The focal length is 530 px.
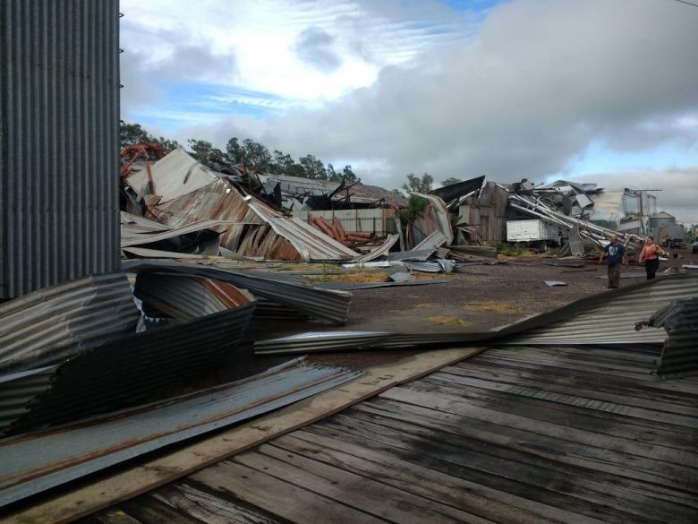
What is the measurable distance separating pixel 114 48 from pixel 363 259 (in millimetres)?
13584

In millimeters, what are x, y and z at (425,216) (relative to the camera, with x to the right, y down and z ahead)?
(3400, -2028, 23750)

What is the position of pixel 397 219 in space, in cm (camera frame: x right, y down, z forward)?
(211, -185, 2308)

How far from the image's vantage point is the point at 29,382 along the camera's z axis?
320cm

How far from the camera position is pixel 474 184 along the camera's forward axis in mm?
28344

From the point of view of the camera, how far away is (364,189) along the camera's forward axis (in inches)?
1422

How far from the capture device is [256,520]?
88.4 inches

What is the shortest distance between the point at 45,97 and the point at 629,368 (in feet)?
19.6

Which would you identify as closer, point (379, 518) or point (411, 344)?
point (379, 518)

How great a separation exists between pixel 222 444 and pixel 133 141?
48.7 meters

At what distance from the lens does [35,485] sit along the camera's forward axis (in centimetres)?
244

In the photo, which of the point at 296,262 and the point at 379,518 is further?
the point at 296,262

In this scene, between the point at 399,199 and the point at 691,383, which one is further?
the point at 399,199

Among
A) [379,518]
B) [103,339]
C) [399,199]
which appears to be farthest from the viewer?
[399,199]

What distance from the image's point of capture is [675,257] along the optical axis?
26.5 metres

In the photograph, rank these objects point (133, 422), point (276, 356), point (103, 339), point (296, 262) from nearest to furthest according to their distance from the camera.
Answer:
point (133, 422), point (103, 339), point (276, 356), point (296, 262)

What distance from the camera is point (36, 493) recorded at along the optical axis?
93.3 inches

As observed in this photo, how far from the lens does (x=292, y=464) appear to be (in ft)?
9.12

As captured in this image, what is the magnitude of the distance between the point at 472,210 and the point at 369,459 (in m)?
26.2

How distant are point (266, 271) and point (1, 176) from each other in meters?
9.65

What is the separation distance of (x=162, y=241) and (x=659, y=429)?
16911mm

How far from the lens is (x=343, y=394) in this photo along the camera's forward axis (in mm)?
3955

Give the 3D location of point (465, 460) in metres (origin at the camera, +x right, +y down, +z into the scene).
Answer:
(0.62, 1.05, 2.83)
